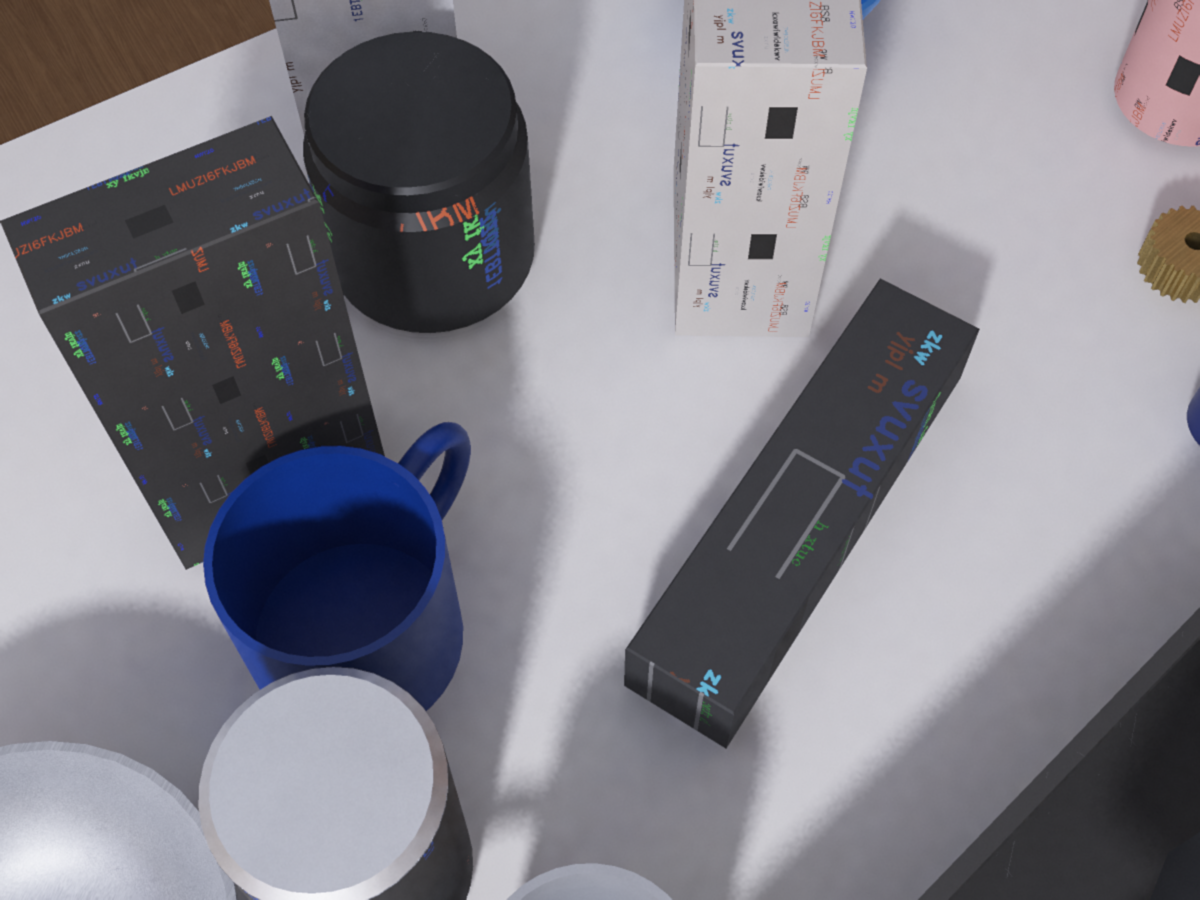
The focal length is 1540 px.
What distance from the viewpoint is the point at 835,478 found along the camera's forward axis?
1.912 ft

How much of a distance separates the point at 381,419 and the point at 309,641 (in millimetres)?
102

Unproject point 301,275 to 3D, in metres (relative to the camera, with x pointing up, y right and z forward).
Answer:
(0.056, -0.095, 0.493)

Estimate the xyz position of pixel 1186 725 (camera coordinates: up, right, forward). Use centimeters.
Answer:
(-10.3, 21.8, 57.4)

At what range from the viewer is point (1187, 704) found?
0.58 meters

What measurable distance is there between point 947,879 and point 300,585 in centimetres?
26.9

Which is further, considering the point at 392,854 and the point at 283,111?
the point at 283,111

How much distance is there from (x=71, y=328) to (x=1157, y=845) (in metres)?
0.41

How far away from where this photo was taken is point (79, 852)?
544 millimetres

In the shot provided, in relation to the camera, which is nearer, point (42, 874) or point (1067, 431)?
point (42, 874)

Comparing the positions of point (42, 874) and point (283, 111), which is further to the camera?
point (283, 111)

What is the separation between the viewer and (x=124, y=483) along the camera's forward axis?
627mm

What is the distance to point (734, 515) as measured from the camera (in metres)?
0.57

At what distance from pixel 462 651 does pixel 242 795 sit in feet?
0.49

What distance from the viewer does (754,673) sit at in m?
0.55

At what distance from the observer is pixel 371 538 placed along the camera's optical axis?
0.60 metres

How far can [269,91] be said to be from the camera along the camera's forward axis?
72.7 centimetres
